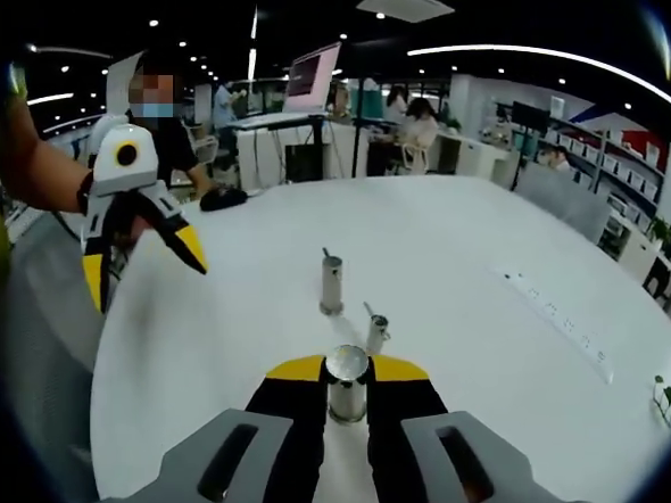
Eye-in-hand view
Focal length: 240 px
The spot at pixel (547, 254) is farther from the camera than the spot at pixel (471, 372) by 193 millimeters.
Looking at the spot at pixel (409, 149) and the spot at pixel (344, 203), the camera sits closer to the spot at pixel (344, 203).
In camera coordinates, the spot at pixel (387, 132) has a depth of 2064 millimeters.
